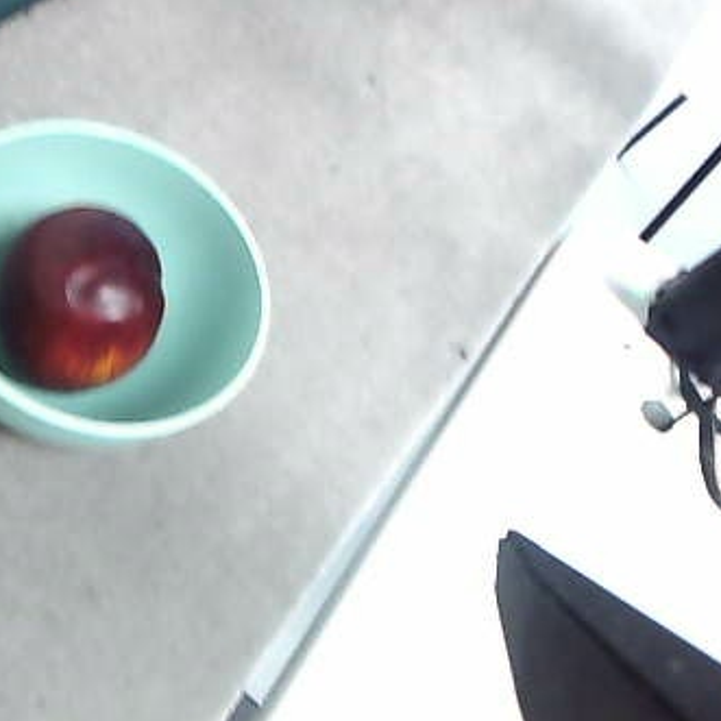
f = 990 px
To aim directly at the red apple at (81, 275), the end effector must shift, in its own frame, down.
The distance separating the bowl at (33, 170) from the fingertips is 264 mm.
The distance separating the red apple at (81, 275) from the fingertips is 210 mm.
